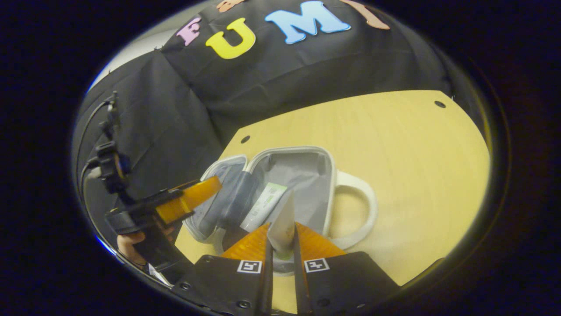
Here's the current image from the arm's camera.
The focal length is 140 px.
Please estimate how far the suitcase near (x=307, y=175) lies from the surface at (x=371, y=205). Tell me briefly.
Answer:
I get 15.4 centimeters.
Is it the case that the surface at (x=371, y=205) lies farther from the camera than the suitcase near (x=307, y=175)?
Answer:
No.
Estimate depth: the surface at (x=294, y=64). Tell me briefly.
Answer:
50.0 centimeters.
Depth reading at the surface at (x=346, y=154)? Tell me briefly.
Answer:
Somewhere near 31.9 centimeters.
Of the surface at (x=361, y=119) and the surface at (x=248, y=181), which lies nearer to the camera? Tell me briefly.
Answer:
The surface at (x=248, y=181) is closer to the camera.
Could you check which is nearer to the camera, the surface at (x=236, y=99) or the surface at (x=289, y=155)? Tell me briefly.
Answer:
The surface at (x=289, y=155) is closest.
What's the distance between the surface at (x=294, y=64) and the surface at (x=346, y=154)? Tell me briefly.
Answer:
They're about 53.2 centimeters apart.
